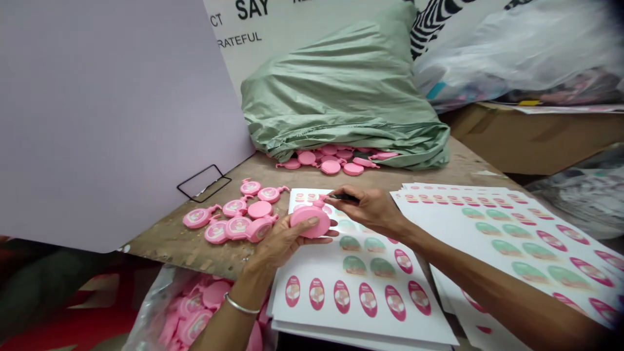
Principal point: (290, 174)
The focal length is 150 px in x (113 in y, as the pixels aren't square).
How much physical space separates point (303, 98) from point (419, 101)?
43.9 centimetres

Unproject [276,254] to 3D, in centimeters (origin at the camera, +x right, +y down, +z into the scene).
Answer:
(-2.1, 15.6, 22.4)

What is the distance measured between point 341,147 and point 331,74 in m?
0.36

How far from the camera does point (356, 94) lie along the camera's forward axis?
0.58m

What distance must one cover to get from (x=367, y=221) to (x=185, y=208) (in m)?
0.51

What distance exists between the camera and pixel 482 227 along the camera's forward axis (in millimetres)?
337

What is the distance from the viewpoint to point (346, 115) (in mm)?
560

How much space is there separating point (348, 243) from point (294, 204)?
0.17 meters

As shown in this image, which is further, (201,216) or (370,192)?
(201,216)

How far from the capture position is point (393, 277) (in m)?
0.26

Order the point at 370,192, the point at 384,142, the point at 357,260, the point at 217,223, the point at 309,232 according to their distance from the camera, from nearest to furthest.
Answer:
the point at 370,192 < the point at 309,232 < the point at 357,260 < the point at 217,223 < the point at 384,142

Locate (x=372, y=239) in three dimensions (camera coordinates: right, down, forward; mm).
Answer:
(173, 182, 320)

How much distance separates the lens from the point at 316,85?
1.933ft

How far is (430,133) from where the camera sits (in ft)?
1.81

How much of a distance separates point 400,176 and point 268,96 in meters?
0.64

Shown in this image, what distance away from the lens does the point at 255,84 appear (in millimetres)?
610

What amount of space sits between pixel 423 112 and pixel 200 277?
1.09m

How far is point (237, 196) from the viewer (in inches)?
19.49

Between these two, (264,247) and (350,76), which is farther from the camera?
(350,76)

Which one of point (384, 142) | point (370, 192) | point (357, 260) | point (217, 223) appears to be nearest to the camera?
point (370, 192)

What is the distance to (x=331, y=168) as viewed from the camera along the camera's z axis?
0.53m

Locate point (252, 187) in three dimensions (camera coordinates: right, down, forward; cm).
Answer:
(-12.3, 5.5, 48.9)

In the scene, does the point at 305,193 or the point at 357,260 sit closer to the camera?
the point at 357,260
